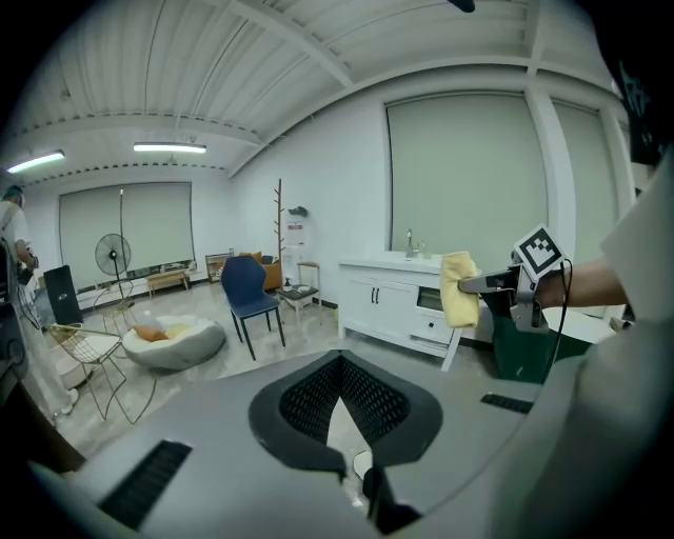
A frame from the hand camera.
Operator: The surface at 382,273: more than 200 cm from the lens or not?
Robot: no
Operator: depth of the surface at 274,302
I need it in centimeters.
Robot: about 137.1 cm
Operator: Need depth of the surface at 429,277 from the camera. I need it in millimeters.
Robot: about 945 mm
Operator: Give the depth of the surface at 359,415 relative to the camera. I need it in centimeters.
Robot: about 7.9 cm
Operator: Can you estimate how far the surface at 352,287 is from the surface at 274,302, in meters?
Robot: about 0.713 m
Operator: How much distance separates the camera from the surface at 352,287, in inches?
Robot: about 51.5 in
